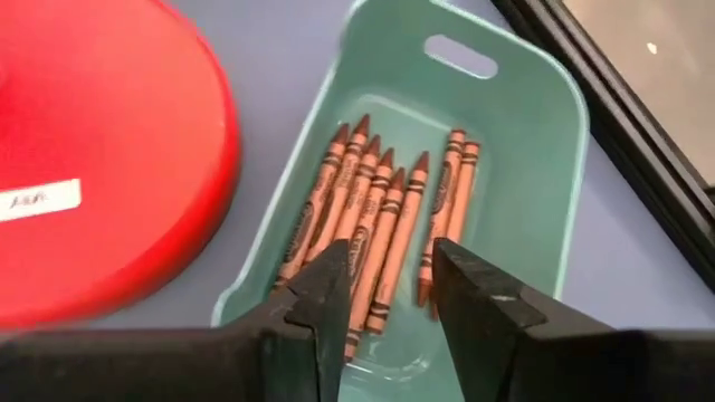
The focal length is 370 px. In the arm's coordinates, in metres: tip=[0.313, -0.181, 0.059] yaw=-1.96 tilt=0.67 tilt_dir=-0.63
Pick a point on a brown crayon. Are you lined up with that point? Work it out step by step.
Brown crayon: pixel (381, 305)
Spot straight below the gripper: (357, 278)
Offset right in the image ≈ 0.011 m
Offset up in the image ≈ -0.012 m
Image right, in the arm's axes = (cos(yaw), sin(yaw)) = (cos(-1.96), sin(-1.96)) = (-0.379, -0.925)
Image up, in the arm's axes = (-sin(yaw), cos(yaw)) = (0.925, -0.379)
Move = offset right * image right + offset up * image up = 0.011 * (-0.379, -0.925) + (-0.012) * (0.925, -0.379) = (-0.015, -0.006) m
Goal = tip + move = (0.313, -0.181) + (-0.015, -0.006) = (0.298, -0.187) m
Length of the move = sqrt((-0.015)^2 + (-0.006)^2) = 0.016 m
Lined up (within 0.02 m)? 0.016 < 0.02, so yes
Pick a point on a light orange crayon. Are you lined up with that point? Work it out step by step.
Light orange crayon: pixel (326, 225)
Spot straight below the gripper: (357, 278)
Offset right in the image ≈ -0.014 m
Offset up in the image ≈ 0.022 m
Image right, in the arm's axes = (cos(yaw), sin(yaw)) = (cos(-1.96), sin(-1.96)) = (-0.379, -0.925)
Image up, in the arm's axes = (-sin(yaw), cos(yaw)) = (0.925, -0.379)
Move = offset right * image right + offset up * image up = -0.014 * (-0.379, -0.925) + 0.022 * (0.925, -0.379) = (0.026, 0.005) m
Goal = tip + move = (0.313, -0.181) + (0.026, 0.005) = (0.339, -0.176) m
Length of the move = sqrt(0.026^2 + 0.005^2) = 0.026 m
Lined up (within 0.02 m)? 0.026 >= 0.02, so no
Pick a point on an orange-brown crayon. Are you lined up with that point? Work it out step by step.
Orange-brown crayon: pixel (455, 144)
Spot straight below the gripper: (357, 278)
Offset right in the image ≈ 0.050 m
Offset up in the image ≈ 0.068 m
Image right, in the arm's axes = (cos(yaw), sin(yaw)) = (cos(-1.96), sin(-1.96)) = (-0.379, -0.925)
Image up, in the arm's axes = (-sin(yaw), cos(yaw)) = (0.925, -0.379)
Move = offset right * image right + offset up * image up = 0.050 * (-0.379, -0.925) + 0.068 * (0.925, -0.379) = (0.044, -0.072) m
Goal = tip + move = (0.313, -0.181) + (0.044, -0.072) = (0.357, -0.253) m
Length of the move = sqrt(0.044^2 + (-0.072)^2) = 0.084 m
Lined up (within 0.02 m)? 0.084 >= 0.02, so no
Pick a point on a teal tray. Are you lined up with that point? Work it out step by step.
Teal tray: pixel (517, 109)
Spot straight below the gripper: (357, 278)
Offset right in the image ≈ 0.069 m
Offset up in the image ≈ 0.075 m
Image right, in the arm's axes = (cos(yaw), sin(yaw)) = (cos(-1.96), sin(-1.96)) = (-0.379, -0.925)
Image up, in the arm's axes = (-sin(yaw), cos(yaw)) = (0.925, -0.379)
Move = offset right * image right + offset up * image up = 0.069 * (-0.379, -0.925) + 0.075 * (0.925, -0.379) = (0.043, -0.092) m
Goal = tip + move = (0.313, -0.181) + (0.043, -0.092) = (0.356, -0.273) m
Length of the move = sqrt(0.043^2 + (-0.092)^2) = 0.102 m
Lined up (within 0.02 m)? 0.102 >= 0.02, so no
